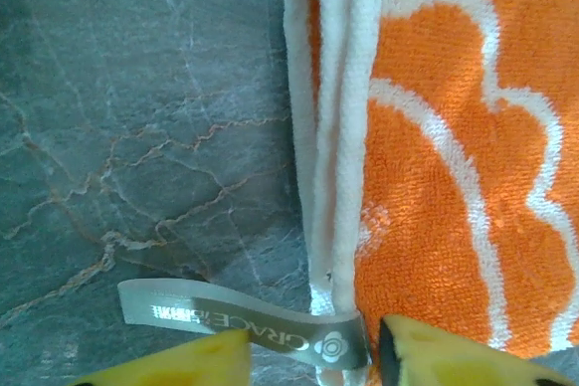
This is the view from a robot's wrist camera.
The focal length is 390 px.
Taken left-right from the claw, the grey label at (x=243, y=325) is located 0.016 m to the left.
